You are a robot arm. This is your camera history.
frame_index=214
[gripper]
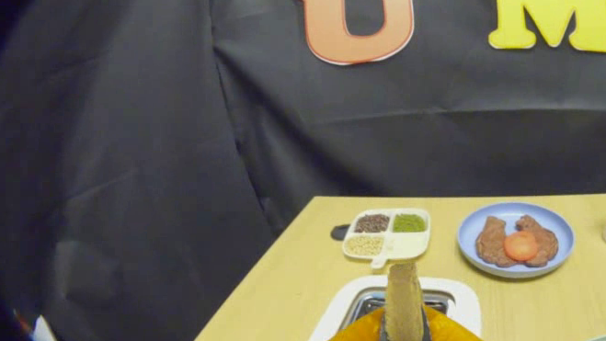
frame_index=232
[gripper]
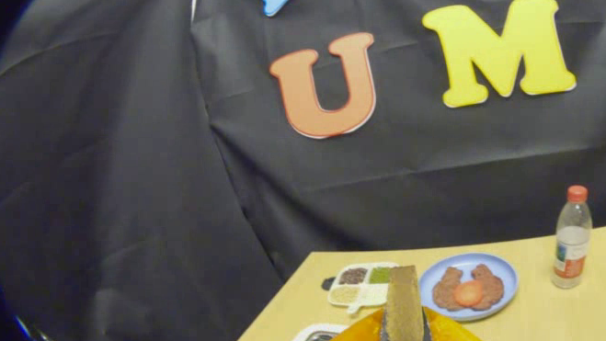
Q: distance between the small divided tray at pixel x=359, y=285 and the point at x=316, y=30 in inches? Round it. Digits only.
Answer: 32
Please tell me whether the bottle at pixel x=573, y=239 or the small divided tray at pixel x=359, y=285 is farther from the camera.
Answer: small divided tray
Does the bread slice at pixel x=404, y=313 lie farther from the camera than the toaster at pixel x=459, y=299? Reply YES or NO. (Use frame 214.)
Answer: NO
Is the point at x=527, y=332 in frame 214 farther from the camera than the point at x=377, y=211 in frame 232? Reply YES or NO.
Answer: NO
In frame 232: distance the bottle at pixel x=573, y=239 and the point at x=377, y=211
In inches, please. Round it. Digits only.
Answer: 23
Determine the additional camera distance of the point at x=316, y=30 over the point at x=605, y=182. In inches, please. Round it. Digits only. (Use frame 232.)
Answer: 13
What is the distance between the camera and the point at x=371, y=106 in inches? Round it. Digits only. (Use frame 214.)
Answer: 29
